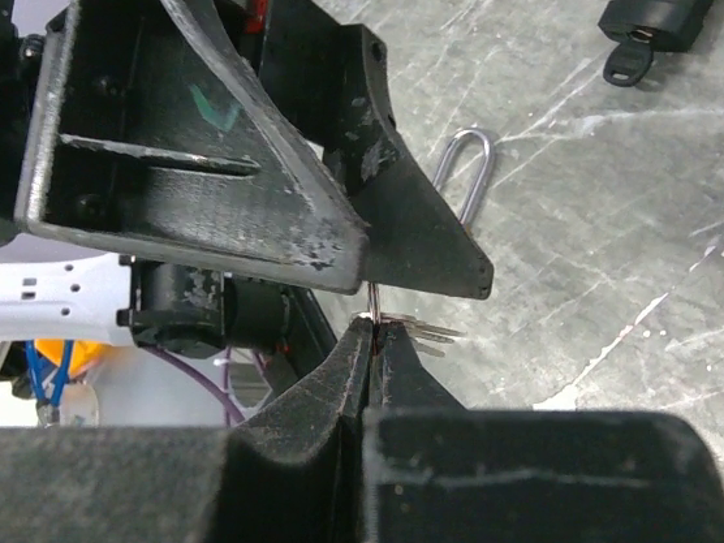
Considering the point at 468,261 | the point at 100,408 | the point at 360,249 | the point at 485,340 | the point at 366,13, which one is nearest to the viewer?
the point at 360,249

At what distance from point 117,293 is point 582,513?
1.472 ft

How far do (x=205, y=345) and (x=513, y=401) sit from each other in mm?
249

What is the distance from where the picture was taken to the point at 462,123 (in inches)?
16.99

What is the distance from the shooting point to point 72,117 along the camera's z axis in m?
0.137

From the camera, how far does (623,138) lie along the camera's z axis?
334mm

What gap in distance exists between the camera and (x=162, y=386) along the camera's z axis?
71.6cm

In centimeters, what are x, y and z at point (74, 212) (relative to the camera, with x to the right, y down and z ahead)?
(-6.9, -1.4, 14.1)

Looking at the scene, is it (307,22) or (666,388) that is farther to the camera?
(666,388)

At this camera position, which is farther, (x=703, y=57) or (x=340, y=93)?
(x=703, y=57)

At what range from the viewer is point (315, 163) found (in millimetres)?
125

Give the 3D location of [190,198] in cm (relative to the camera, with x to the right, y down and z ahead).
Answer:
(-4.0, -1.7, 13.7)

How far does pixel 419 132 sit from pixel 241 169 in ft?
1.165

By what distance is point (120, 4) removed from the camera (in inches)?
5.55

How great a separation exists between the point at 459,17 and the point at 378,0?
118mm

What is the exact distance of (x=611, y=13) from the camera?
32.5cm

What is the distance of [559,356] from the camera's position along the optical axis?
1.118ft

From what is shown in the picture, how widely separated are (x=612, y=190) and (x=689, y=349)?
0.340 ft

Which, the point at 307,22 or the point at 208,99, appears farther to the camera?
the point at 307,22

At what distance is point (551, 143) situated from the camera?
37.0 cm

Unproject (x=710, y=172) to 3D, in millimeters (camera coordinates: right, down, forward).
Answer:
(190, -54, 293)

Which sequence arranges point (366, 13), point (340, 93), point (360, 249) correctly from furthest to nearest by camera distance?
point (366, 13) → point (340, 93) → point (360, 249)

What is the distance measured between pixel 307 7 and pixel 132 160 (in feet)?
0.343
